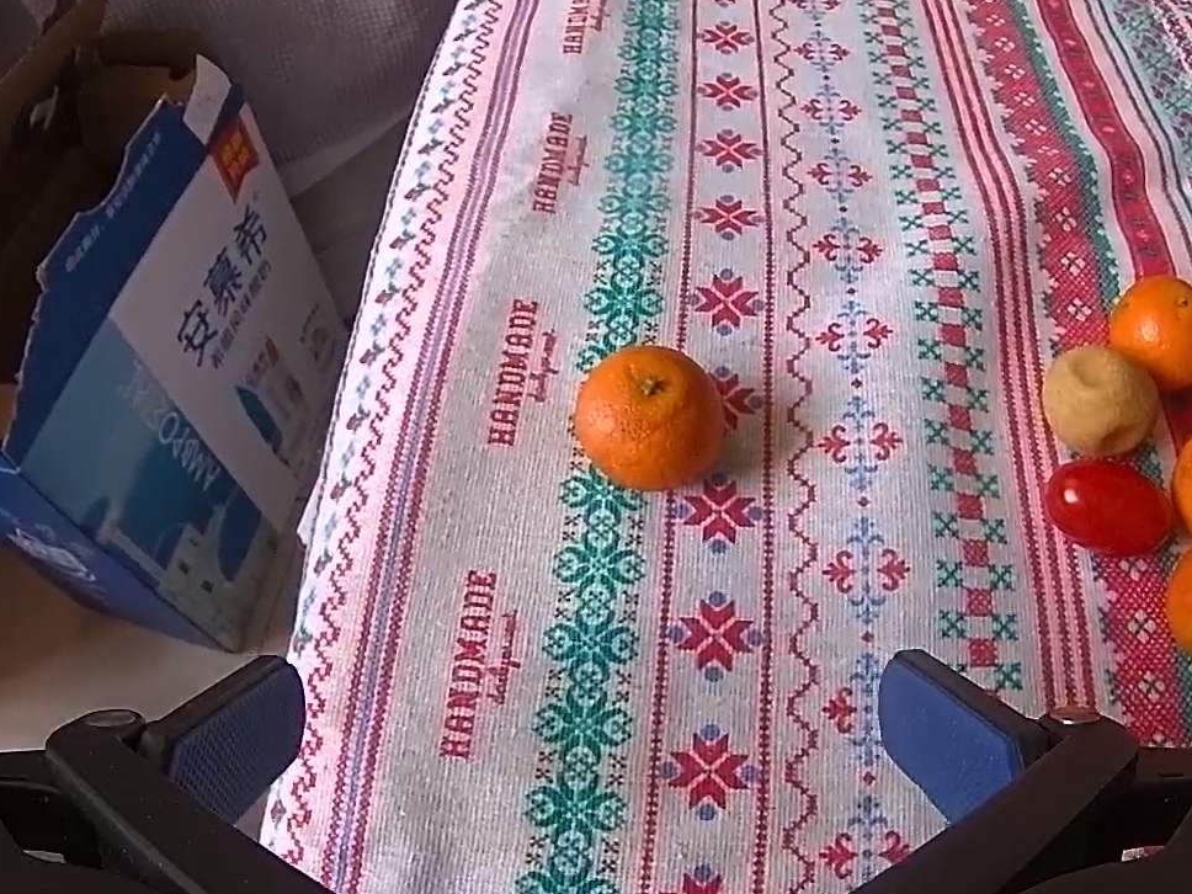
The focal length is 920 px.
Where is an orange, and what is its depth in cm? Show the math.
Pixel: (650, 406)
Opposite edges: (573, 418), (723, 418)
Apparent span = 723 - 573 = 150 px
Real span ≈ 3.1 cm
Depth = focal length × real span / apparent span = 920 × 3.1 / 150 = 19.0 cm
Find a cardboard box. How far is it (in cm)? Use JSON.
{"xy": [96, 345], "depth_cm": 36.0}
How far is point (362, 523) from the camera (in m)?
0.197
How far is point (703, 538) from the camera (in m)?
0.195
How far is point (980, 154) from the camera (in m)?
0.247
